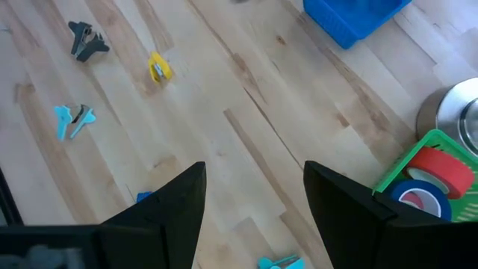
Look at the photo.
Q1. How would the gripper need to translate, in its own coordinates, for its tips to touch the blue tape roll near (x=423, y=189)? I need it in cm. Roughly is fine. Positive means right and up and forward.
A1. (19, -9, 12)

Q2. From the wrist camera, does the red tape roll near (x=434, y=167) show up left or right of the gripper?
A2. right

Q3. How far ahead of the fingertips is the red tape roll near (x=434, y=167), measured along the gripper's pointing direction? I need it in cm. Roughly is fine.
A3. 13

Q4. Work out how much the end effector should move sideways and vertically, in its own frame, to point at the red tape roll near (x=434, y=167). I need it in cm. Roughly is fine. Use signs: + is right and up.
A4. (19, -6)

